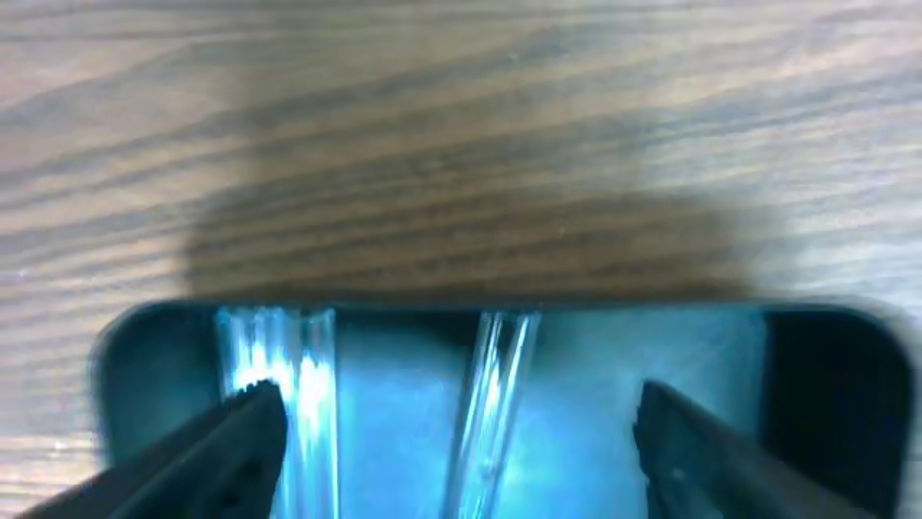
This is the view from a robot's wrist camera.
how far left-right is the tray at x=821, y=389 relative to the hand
Right: 9.6 cm.
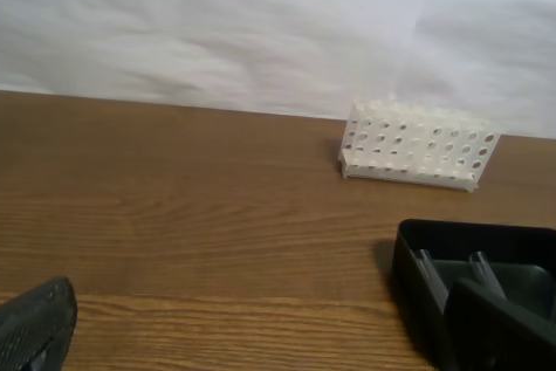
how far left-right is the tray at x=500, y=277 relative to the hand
Right: 22.8 cm.
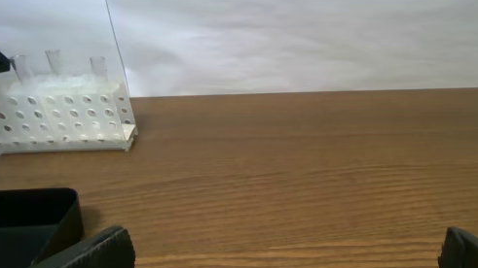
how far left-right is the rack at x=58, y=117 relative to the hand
Left: 32.0 cm.
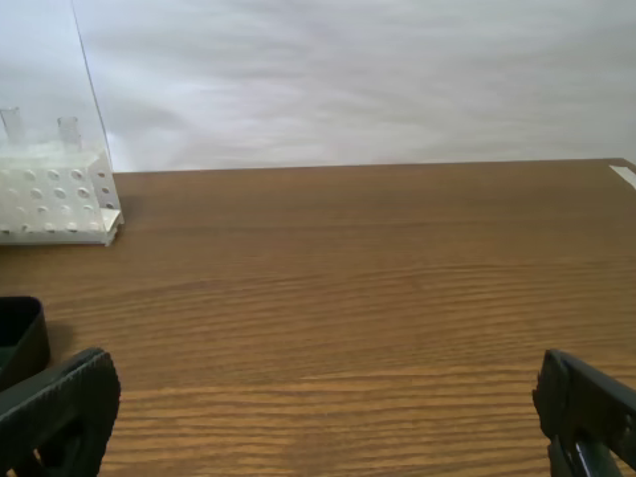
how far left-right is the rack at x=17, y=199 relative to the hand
Left: 31.9 cm.
